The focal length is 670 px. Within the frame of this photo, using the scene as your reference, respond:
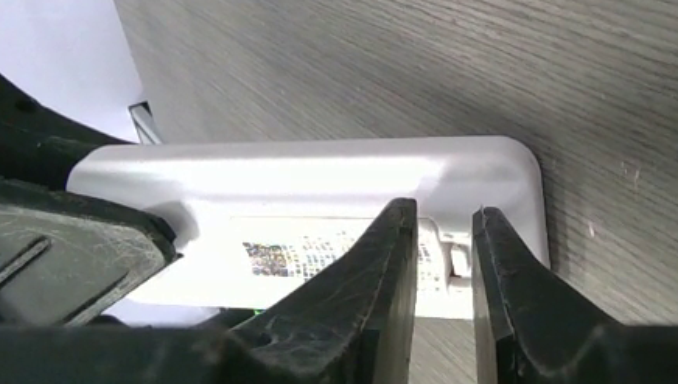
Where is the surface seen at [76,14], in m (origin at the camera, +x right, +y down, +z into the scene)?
(-0.216, -0.150, 0.599)

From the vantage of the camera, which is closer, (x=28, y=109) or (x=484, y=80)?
(x=484, y=80)

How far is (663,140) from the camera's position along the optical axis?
0.119 meters

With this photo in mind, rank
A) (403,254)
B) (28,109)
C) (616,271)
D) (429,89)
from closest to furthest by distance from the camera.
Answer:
(403,254), (616,271), (429,89), (28,109)

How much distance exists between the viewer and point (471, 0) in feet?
0.500

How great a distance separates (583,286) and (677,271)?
32 millimetres

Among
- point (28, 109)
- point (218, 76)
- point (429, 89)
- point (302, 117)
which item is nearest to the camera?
point (429, 89)

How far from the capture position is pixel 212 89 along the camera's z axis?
389 millimetres

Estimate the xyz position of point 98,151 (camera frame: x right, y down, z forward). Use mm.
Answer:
(-67, -12, 204)

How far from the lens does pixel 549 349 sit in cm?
6.9

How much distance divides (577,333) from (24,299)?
0.587 ft

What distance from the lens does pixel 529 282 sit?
0.310 feet

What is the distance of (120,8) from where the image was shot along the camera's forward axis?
0.518 m

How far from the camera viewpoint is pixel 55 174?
0.218 m

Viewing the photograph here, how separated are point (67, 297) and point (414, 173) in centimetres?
10.9

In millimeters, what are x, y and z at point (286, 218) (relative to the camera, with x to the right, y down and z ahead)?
(-12, 6, 170)

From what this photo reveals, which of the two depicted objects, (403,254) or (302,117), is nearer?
(403,254)

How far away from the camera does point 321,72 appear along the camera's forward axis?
0.247 meters

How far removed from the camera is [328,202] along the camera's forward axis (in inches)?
6.45

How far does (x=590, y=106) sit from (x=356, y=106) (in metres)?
0.111

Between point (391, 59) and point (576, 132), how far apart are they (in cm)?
7.3

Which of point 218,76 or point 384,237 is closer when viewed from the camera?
point 384,237

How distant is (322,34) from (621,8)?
0.439 ft
